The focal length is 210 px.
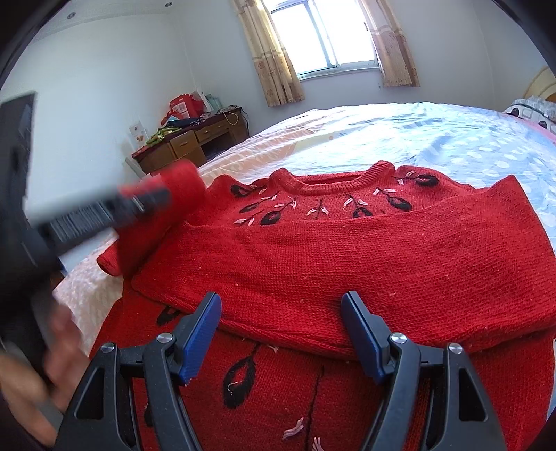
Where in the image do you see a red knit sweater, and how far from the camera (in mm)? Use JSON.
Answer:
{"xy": [348, 250], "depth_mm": 145}

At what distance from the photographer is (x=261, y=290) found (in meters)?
0.141

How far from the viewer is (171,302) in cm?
15.1

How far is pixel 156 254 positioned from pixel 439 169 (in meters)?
0.362

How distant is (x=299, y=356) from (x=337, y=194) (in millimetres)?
172

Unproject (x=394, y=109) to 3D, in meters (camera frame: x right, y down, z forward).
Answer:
(0.482, -0.545, 0.687)

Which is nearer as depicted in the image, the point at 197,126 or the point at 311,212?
the point at 311,212

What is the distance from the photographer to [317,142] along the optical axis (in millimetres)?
430

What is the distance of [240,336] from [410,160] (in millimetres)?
302

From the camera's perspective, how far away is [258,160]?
40.1 centimetres

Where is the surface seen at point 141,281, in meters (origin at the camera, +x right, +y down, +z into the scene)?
(-0.143, 0.044, 0.184)

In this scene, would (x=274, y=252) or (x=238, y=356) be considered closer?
(x=238, y=356)

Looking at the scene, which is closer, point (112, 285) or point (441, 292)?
point (441, 292)

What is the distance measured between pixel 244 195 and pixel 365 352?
25.3cm

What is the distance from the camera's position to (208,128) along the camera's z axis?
5.690 feet

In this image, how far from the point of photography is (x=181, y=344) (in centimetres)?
7.0

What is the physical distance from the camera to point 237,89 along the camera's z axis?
77.40 inches

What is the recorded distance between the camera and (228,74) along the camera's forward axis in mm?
1847

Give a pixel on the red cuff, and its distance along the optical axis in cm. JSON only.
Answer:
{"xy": [181, 184], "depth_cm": 19.8}
